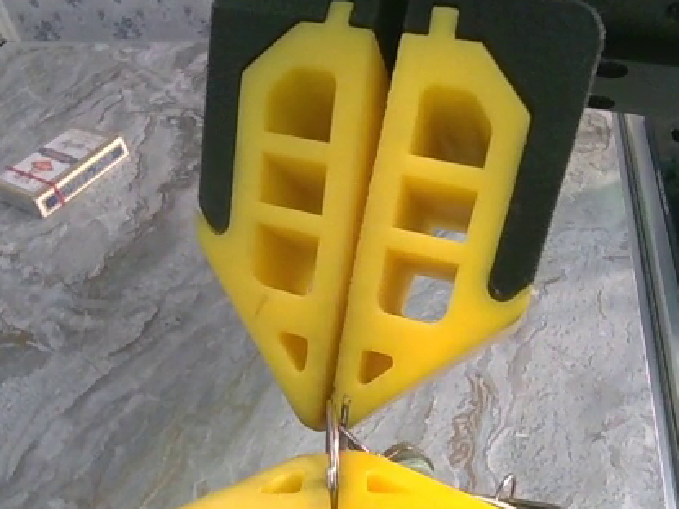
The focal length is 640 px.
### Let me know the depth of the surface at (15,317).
0.390 m

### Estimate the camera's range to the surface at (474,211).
0.090 m

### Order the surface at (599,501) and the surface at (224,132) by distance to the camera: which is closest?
the surface at (224,132)

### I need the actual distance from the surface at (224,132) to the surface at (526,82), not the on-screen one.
0.045 m

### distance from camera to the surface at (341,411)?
0.100 m

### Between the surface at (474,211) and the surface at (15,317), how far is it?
0.375 m

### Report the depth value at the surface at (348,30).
0.091 m

